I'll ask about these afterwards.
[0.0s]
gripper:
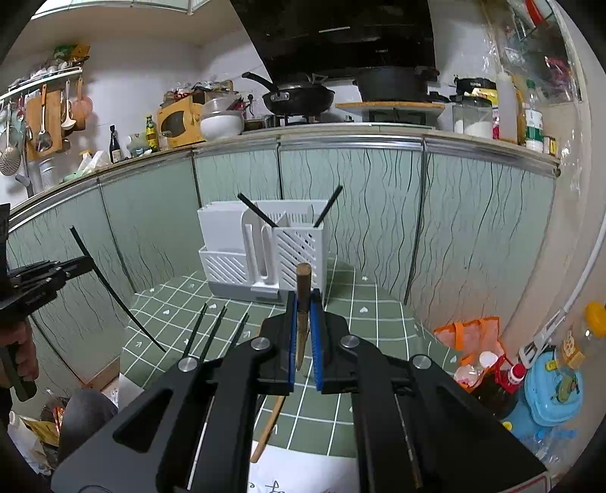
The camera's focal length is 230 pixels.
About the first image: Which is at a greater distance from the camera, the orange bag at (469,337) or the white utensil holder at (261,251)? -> orange bag
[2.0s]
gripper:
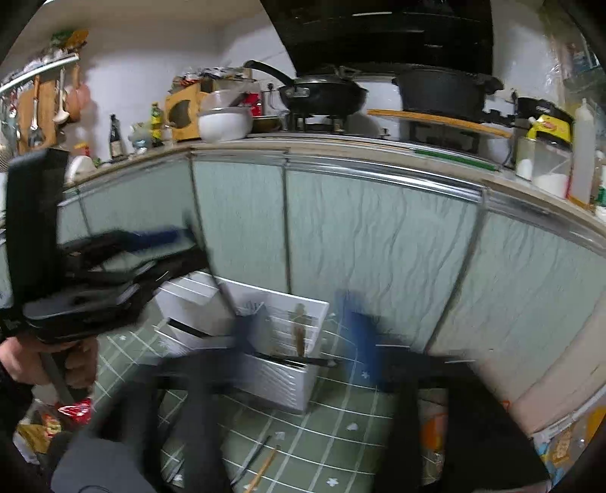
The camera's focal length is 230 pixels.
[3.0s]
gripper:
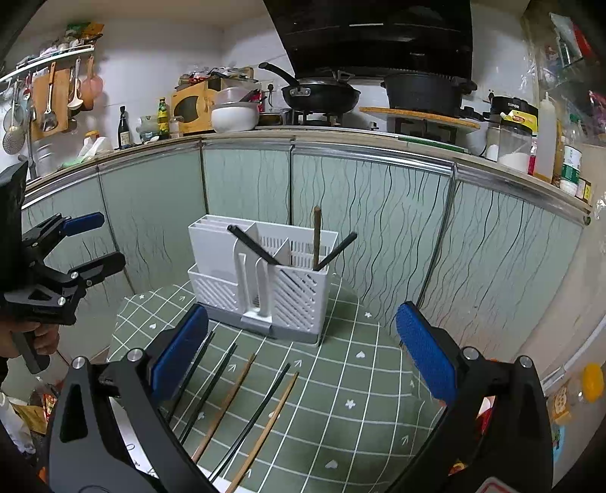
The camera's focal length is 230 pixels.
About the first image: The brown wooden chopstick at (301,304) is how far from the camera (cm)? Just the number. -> 11.5
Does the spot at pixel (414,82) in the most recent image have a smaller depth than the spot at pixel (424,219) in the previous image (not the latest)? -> Nope
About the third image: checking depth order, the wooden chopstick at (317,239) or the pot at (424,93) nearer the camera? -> wooden chopstick
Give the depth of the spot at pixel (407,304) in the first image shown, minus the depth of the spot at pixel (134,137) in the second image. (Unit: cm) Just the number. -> -20.4
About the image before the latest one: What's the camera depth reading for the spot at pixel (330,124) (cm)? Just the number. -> 82.8
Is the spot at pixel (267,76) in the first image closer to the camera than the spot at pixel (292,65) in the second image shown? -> Nope
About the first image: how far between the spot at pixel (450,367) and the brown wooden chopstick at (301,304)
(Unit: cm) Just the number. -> 37.5
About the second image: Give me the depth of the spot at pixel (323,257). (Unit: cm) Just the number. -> 59.6
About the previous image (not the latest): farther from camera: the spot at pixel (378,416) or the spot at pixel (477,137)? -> spot at pixel (477,137)
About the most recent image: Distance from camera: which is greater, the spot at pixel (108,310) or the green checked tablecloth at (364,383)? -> spot at pixel (108,310)
